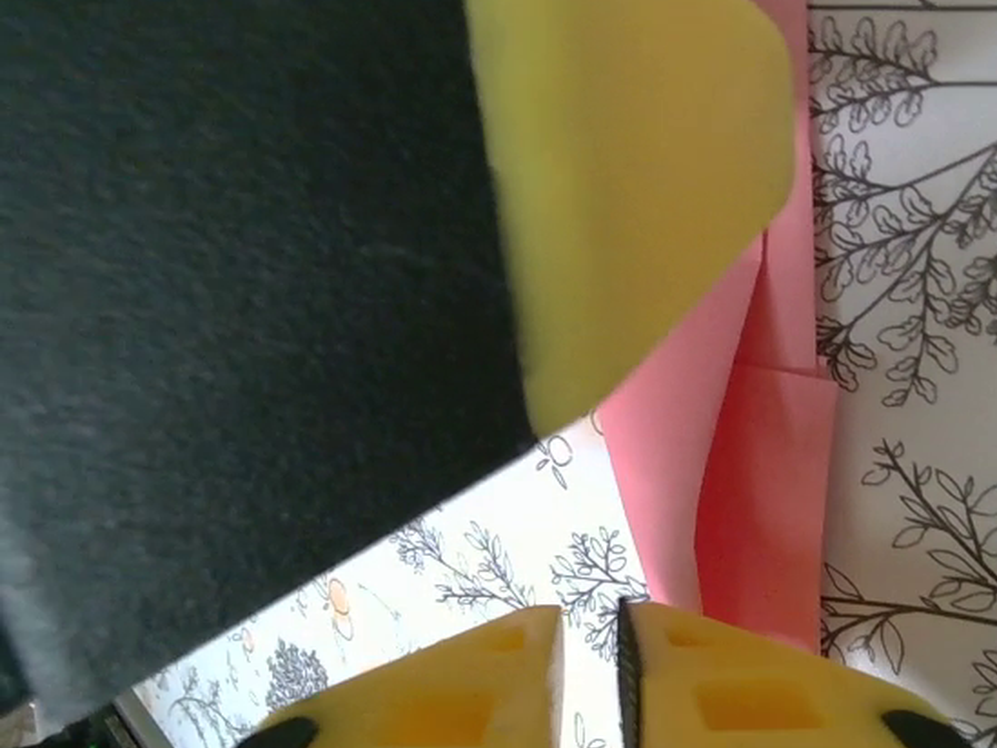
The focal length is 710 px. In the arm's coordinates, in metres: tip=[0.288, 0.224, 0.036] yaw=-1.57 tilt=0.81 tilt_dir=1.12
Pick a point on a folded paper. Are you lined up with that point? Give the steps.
Folded paper: at (763, 492)
Spot straight below the gripper: (696, 578)
Gap right in the image ≈ 0.011 m
Gap up in the image ≈ 0.016 m
Image right, in the arm's axes = (cos(yaw), sin(yaw)) = (cos(-1.57), sin(-1.57)) = (0.001, -1.000)
Image up, in the arm's axes = (-sin(yaw), cos(yaw)) = (1.000, 0.001)
Move = gap right × image right + gap up × image up = 0.011 × (0.001, -1.000) + 0.016 × (1.000, 0.001) = (0.016, -0.011) m
Goal = tip + move = (0.288, 0.224) + (0.016, -0.011) = (0.304, 0.213) m
Distance to move = √(0.016² + (-0.011)²) = 0.019 m
Lined up (within 0.02 m)? 0.019 < 0.02, so yes
